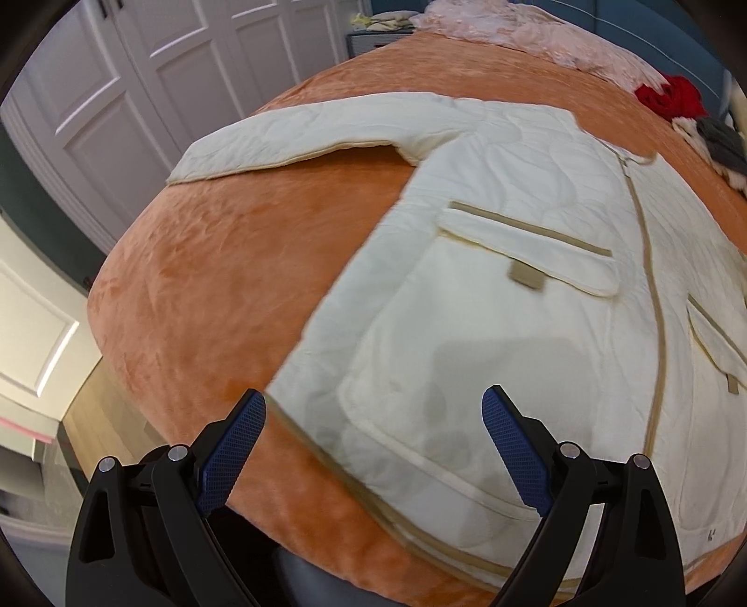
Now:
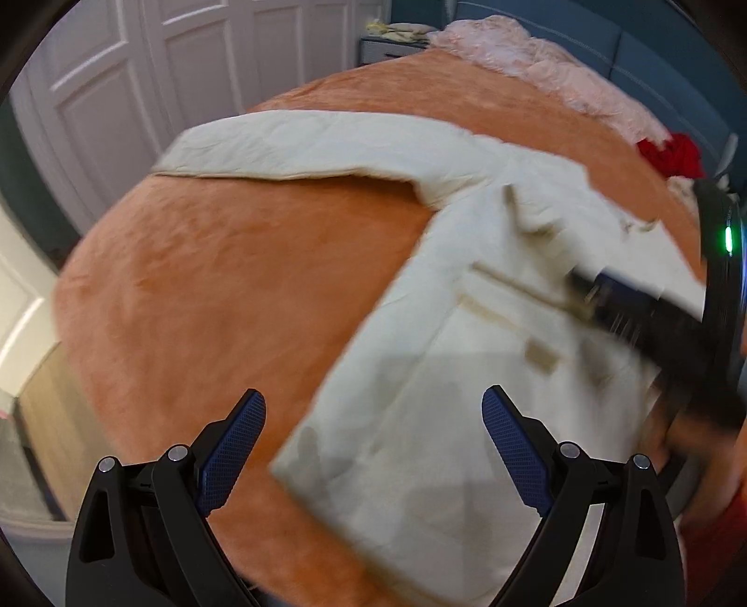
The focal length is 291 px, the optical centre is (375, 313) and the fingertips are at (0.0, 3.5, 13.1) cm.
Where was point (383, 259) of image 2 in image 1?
[370, 213]
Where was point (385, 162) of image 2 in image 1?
[367, 133]
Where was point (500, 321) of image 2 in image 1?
[483, 248]
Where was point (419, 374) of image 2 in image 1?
[398, 298]
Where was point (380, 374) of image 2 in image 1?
[361, 301]
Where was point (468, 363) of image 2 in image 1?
[448, 286]
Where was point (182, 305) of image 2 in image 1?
[197, 281]
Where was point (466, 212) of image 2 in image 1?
[445, 161]
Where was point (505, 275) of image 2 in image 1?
[486, 209]
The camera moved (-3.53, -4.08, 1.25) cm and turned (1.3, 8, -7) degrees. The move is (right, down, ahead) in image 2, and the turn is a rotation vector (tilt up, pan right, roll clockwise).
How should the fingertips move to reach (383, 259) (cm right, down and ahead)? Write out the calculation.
In image 1: (370, 213)
Lens distortion: small
Without the rotation = (370, 213) rotated by (-1.3, -8, 7) degrees = (341, 217)
Disparity in x = 341 - 383 = -42 px
Pixels from centre = 341 - 375 = -34 px
Depth = (focal length * move right - pixels from centre * move ahead) / disparity = (291 * (-3.53) - (-34) * 1.25) / (-42) = (-1027.23 - (-42.5)) / (-42) = -984.73 / (-42) = 23.4 cm
Right of the camera = (x - centre x) * depth / focal length = (383 - 375) * 23.4 / 291 = 0.6 cm
Down from the camera = (y - centre y) * depth / focal length = (259 - 313) * 23.4 / 291 = -4.3 cm
Offset = (right, down, depth) - fingertips = (0.6, -4.3, 23.4) - (0.0, 3.5, 13.1) = (0.6, -7.8, 10.3) cm
Between the fingers? no
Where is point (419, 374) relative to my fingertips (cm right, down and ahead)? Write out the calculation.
In image 1: (398, 298)
Lens distortion: small
Without the rotation = (398, 298) rotated by (-1.3, -8, 7) degrees = (359, 305)
Disparity in y = 305 - 374 = -69 px
Pixels from centre = 305 - 313 = -8 px
Depth = (focal length * move down - pixels from centre * move ahead) / disparity = (291 * (-4.08) - (-8) * 1.25) / (-69) = (-1187.28 - (-10)) / (-69) = -1177.28 / (-69) = 17.1 cm
Right of the camera: about 2.7 cm
Down from the camera: about 3.7 cm
Offset = (right, down, depth) - fingertips = (2.7, 3.7, 17.1) - (0.0, 3.5, 13.1) = (2.7, 0.2, 4.0) cm
Between the fingers? no
